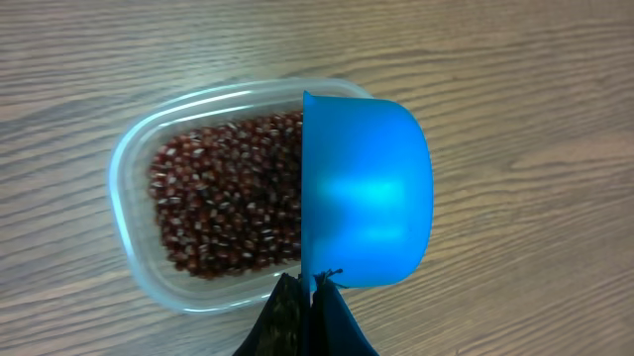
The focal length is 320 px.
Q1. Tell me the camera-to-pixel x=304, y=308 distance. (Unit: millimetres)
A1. 74

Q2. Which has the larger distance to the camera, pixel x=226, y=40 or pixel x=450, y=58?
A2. pixel x=450, y=58

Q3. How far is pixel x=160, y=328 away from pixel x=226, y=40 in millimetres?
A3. 216

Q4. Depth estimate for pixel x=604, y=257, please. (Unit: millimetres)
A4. 360

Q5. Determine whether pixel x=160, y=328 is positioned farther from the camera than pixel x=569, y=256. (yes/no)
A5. No.

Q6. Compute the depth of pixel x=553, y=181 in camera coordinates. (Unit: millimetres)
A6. 332

